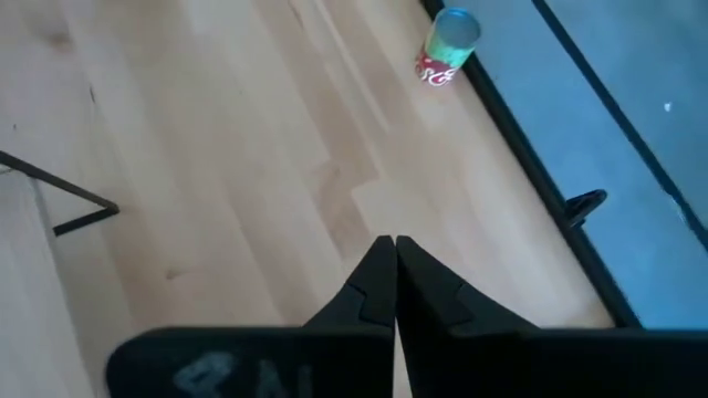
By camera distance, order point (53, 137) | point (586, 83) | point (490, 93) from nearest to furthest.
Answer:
1. point (53, 137)
2. point (490, 93)
3. point (586, 83)

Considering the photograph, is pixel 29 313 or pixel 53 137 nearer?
pixel 29 313

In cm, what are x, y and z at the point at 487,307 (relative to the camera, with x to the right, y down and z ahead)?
(2.4, 2.0, 6.6)

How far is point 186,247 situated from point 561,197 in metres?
0.489

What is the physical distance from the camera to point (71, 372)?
0.245 meters

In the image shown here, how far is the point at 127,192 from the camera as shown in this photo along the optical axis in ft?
1.384

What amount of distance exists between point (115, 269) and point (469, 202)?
438 mm

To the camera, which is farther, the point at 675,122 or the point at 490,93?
the point at 675,122

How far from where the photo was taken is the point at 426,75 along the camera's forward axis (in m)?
0.514

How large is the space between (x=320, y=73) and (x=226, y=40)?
0.448 feet

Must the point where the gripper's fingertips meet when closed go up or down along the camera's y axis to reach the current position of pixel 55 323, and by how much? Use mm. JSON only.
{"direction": "down", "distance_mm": 71}

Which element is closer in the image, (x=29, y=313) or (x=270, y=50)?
(x=29, y=313)

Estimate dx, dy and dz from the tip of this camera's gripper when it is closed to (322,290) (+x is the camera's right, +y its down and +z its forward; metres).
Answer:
(-0.048, 0.092, 0.319)

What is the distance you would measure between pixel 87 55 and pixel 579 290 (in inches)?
28.06

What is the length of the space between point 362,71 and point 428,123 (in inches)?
4.73

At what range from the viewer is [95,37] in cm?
46.5

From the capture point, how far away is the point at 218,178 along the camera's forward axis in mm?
443

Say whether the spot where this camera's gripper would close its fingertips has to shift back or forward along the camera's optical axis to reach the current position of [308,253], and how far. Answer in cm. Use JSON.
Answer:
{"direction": "forward", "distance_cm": 32.7}

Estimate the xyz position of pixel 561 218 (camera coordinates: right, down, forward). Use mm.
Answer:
(281, 28, 484)

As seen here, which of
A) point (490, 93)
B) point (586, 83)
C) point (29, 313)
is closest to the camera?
point (29, 313)

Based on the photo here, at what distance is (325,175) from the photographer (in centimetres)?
46.5

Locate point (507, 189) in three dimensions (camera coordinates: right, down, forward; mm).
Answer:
(213, -11, 499)

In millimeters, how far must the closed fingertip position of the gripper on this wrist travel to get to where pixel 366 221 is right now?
349

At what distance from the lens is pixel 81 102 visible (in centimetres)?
44.1

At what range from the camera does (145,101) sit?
0.454 meters

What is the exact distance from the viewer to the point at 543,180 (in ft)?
1.631

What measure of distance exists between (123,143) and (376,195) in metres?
0.319
